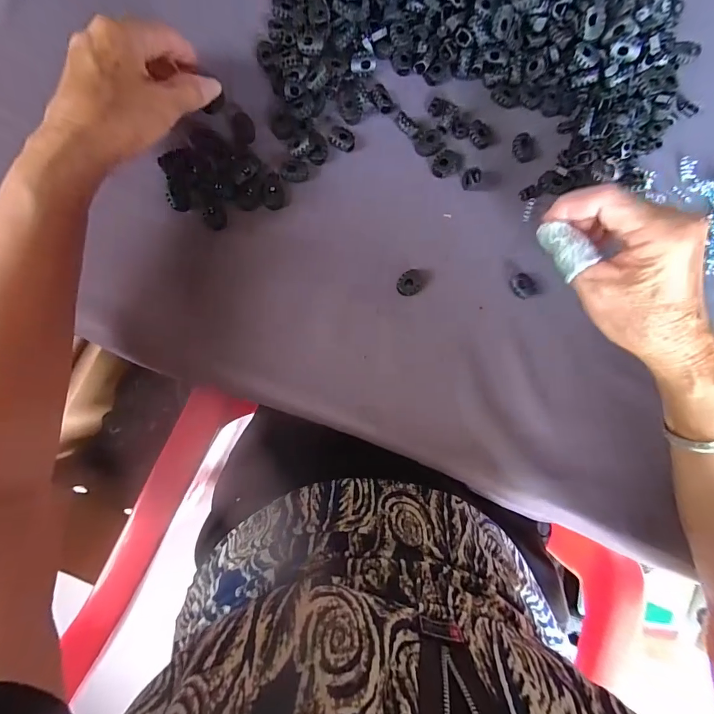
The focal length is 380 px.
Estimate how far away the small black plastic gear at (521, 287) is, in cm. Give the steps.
Edge pixels: (509, 285), (538, 285)
Physical span ≈ 2.4 cm
Span in the image = 538 − 509 = 29 px
Depth = focal length × physical span / span in the image = 380 × 2.4 / 29 = 31.4 cm
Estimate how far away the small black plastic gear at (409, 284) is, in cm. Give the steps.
Edge pixels: (411, 269), (411, 296)
Physical span ≈ 2.3 cm
Span in the image = 296 − 269 = 27 px
Depth = focal length × physical span / span in the image = 380 × 2.3 / 27 = 32.4 cm
